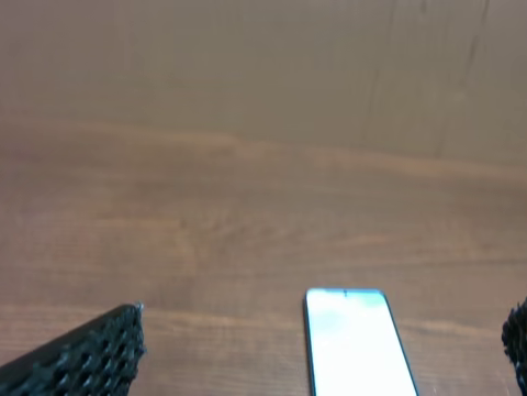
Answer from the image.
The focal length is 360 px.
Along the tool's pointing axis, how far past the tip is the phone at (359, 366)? ~115 mm
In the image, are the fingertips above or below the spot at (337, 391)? above
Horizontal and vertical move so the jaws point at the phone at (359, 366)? 35 mm to the right, 161 mm down
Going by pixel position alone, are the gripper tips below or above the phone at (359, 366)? above
